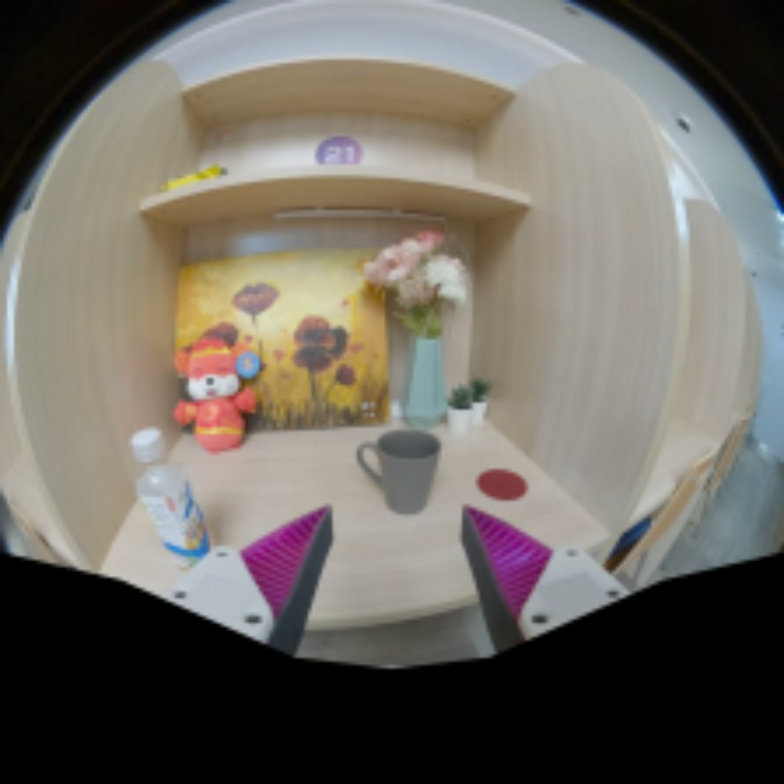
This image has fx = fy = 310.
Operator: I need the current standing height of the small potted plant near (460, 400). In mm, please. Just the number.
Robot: 86
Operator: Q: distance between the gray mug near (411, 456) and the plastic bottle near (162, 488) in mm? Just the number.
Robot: 342
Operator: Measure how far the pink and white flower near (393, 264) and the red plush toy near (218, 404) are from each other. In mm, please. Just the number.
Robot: 430
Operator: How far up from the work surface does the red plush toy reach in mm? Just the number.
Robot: 207
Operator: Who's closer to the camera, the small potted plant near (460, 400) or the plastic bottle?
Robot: plastic bottle
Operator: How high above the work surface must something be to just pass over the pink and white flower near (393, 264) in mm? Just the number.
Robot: 386
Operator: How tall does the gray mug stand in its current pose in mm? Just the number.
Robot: 106
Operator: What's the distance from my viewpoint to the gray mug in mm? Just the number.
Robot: 453
